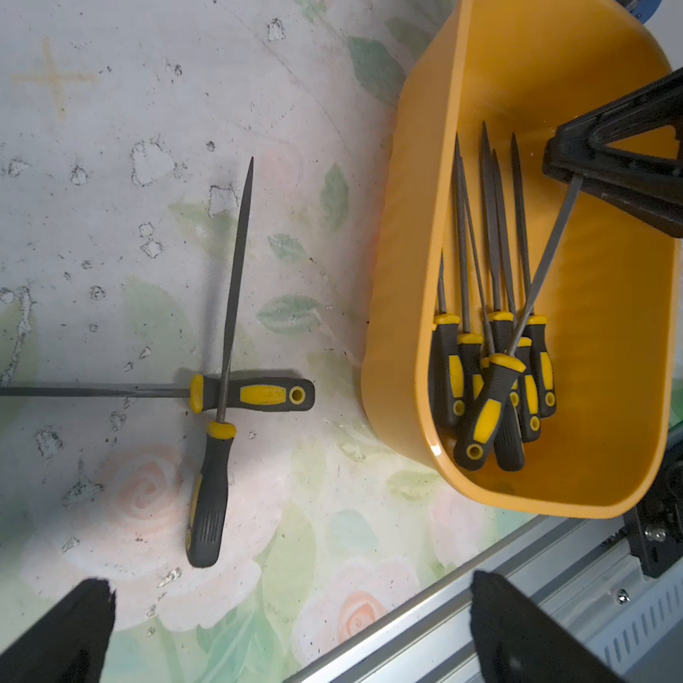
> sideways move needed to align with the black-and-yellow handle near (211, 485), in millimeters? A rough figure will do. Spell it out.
Left thirty-five millimetres
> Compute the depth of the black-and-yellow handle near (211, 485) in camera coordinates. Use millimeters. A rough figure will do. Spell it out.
One hundred sixty-nine millimetres
